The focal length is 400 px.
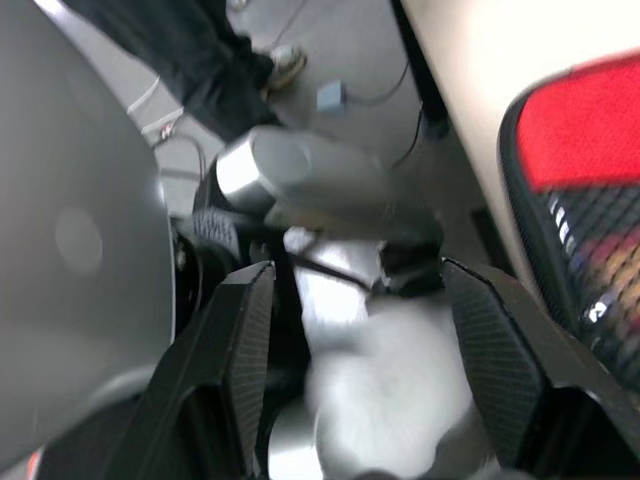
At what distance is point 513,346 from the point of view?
0.226 ft

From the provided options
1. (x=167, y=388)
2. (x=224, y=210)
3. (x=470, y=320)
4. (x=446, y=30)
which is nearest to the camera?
(x=167, y=388)

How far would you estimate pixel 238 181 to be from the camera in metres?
0.340

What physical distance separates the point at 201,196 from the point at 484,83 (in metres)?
0.259

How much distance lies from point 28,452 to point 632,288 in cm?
21.2

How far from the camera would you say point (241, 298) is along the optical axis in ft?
0.260

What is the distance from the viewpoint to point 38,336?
0.126m

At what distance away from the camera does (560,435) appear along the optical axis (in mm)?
63

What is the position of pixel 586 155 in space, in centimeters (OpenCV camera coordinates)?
(10.1, -3.2, 15.0)

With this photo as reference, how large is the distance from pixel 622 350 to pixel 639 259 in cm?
3.1

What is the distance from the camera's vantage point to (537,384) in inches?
2.48

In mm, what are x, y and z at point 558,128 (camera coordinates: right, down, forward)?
(94, -44, 157)

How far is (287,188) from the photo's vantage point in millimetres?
352

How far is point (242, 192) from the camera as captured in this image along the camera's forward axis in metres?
0.341

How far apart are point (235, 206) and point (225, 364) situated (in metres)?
0.293

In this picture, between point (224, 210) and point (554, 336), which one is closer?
point (554, 336)

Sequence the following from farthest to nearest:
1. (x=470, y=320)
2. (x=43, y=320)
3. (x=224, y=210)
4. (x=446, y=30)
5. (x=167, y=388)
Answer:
(x=224, y=210), (x=446, y=30), (x=43, y=320), (x=470, y=320), (x=167, y=388)

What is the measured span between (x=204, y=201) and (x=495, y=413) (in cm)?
31.7

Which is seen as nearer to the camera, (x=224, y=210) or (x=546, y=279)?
(x=546, y=279)

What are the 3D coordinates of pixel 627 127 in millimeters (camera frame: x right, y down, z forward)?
(114, -42, 147)

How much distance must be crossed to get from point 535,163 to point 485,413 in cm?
11.3

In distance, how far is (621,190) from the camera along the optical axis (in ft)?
0.471

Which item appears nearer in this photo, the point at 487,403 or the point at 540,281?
the point at 487,403
